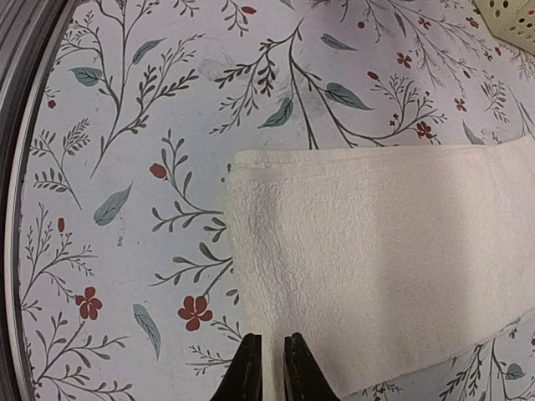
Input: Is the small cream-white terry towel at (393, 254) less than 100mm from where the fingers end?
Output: Yes.
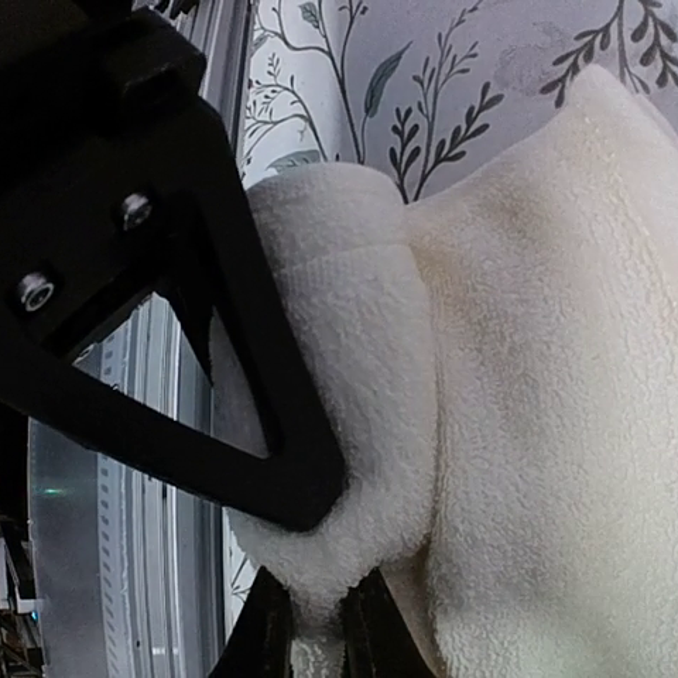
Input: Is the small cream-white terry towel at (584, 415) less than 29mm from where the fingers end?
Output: No.
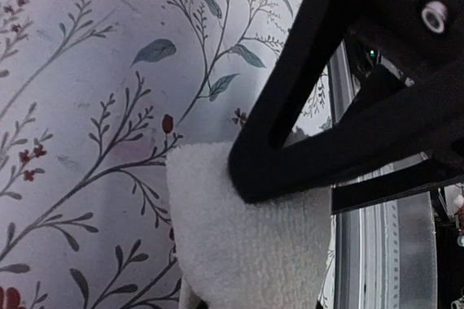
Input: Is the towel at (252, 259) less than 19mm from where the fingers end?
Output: No.
